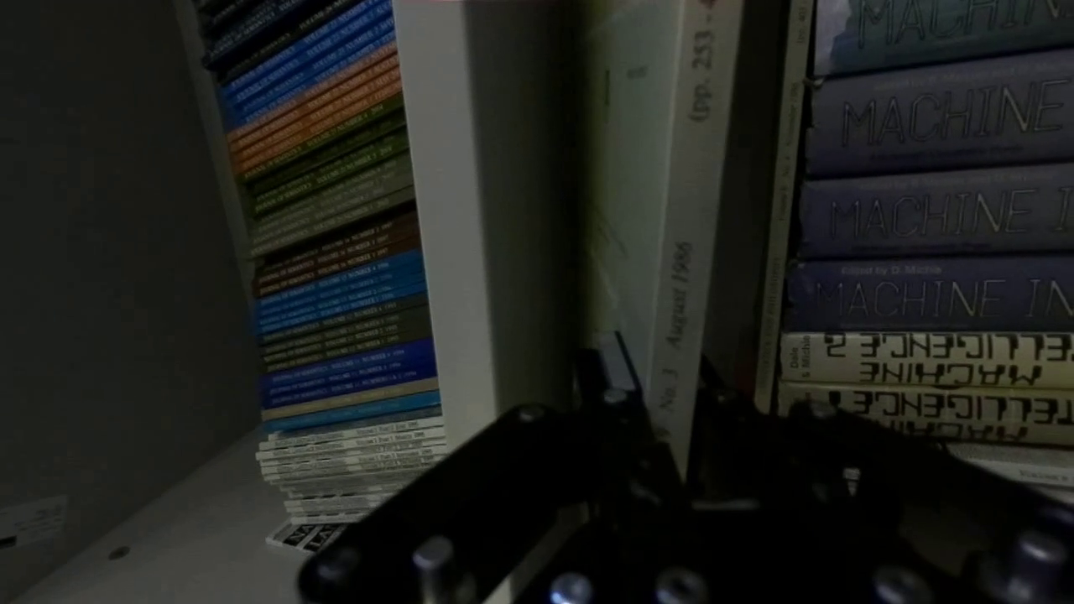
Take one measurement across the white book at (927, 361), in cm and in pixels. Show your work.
Physical span ≈ 2.6 cm
Edge pixels: (927, 332), (927, 384)
Apparent span = 384 - 332 = 52 px
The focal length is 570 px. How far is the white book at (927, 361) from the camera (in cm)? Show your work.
Distance from the camera = focal length × physical span / apparent span = 570 × 2.6 / 52 = 28.5 cm
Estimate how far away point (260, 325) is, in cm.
41.9
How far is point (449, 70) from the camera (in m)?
0.170
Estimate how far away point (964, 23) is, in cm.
22.7
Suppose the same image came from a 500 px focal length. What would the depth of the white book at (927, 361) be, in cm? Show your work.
Distance from the camera = focal length × physical span / apparent span = 500 × 2.6 / 52 = 25.0 cm
